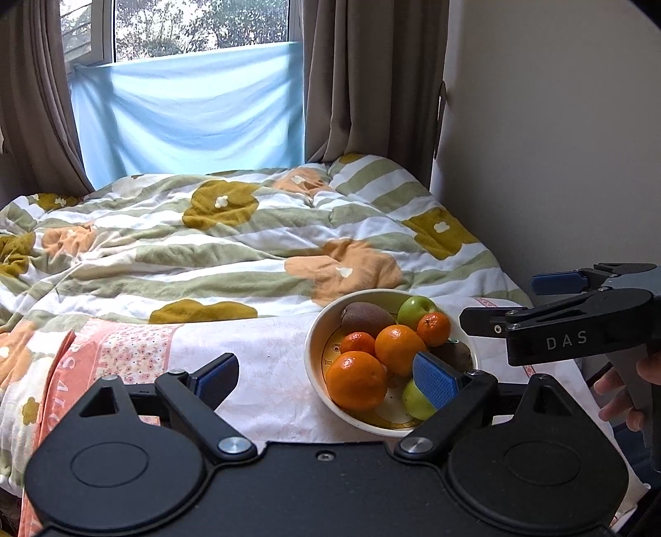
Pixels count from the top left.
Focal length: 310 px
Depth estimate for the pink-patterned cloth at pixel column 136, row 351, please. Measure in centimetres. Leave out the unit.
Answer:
33.9
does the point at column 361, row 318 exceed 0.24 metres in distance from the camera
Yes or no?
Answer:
yes
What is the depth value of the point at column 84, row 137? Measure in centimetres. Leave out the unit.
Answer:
104.2
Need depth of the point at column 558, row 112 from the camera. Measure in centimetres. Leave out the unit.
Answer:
60.8
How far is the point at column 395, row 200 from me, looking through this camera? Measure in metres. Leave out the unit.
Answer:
1.035
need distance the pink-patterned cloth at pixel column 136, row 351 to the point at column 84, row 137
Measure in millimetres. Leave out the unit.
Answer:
1449
